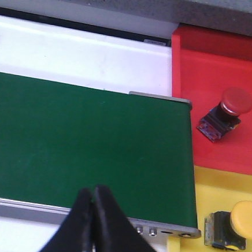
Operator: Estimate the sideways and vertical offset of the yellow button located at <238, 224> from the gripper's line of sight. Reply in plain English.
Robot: Correction is 13.5 centimetres to the right and 10.8 centimetres down.
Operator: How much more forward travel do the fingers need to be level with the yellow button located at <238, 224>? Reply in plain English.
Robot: Roughly 12.8 centimetres.
